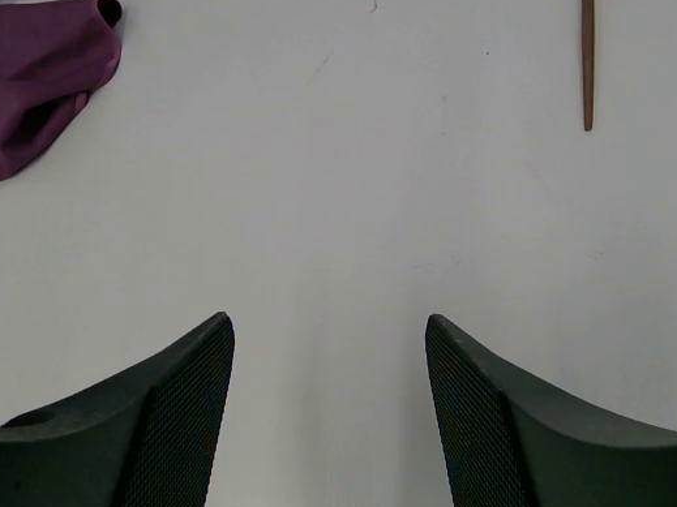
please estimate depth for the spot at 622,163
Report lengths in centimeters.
27.3 cm
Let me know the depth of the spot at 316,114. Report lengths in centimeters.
37.1 cm
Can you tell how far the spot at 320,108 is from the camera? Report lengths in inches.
14.6 in
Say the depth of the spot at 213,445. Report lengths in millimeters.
124 mm
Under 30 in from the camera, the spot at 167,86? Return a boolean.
true
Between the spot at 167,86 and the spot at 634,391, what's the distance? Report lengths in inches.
16.6 in
